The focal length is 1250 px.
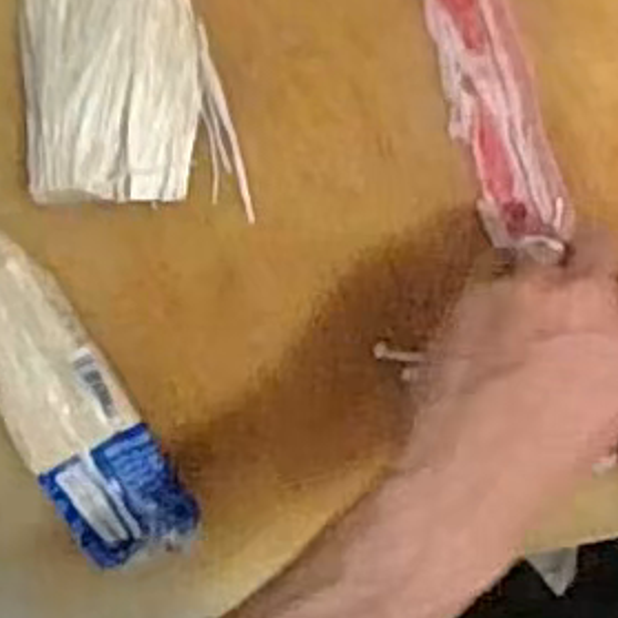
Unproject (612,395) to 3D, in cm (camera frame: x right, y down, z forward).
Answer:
(10.9, 3.1, 44.8)

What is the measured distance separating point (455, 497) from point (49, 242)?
0.255m

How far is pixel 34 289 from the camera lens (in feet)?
1.923

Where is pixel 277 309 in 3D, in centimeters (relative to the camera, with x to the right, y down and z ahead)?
(-1.5, 0.0, 60.0)

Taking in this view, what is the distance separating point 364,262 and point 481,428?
0.568ft

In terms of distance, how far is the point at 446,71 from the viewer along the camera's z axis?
0.583 m

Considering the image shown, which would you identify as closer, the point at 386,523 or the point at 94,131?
the point at 386,523

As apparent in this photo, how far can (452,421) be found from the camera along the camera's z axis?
0.442 m

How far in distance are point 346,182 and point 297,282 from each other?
0.053 meters

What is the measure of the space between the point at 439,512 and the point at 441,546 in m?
0.011

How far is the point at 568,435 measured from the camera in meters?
0.439

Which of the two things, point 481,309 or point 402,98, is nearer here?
point 481,309

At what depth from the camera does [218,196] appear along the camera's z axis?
597 mm

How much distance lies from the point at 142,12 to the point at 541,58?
0.612 feet

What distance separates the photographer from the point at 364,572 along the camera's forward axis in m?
0.420

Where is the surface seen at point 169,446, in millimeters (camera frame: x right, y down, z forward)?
(-66, 65, 596)

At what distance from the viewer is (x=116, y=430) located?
0.578m

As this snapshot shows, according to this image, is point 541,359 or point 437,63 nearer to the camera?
point 541,359

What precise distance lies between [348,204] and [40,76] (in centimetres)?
15.3

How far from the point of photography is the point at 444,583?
424 mm

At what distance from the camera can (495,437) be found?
43.7 centimetres
